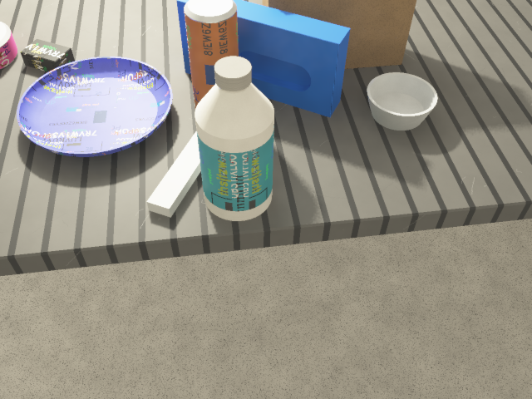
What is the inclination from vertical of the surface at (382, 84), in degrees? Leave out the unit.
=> 17
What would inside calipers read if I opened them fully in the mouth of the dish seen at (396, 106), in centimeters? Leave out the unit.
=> 7.3
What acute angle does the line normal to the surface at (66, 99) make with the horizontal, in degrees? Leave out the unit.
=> 90
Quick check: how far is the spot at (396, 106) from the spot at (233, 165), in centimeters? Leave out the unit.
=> 25.7
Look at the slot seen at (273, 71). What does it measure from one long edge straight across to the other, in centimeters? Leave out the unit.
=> 3.6
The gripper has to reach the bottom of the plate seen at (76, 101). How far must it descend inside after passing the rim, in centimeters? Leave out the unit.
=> 1.7
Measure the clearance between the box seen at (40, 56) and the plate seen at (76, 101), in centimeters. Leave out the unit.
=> 1.7
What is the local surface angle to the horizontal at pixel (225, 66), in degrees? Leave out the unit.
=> 0
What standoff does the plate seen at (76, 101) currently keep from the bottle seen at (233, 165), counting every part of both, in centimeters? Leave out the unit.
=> 8.2
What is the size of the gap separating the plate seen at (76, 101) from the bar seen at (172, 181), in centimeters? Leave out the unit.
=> 3.7
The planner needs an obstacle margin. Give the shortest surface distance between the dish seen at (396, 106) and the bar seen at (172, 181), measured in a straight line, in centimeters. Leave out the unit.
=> 16.4
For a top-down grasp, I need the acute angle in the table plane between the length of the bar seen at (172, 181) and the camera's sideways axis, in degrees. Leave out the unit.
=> 69
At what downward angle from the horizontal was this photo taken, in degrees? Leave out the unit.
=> 49
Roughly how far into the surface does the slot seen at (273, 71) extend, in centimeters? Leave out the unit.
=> 1.2
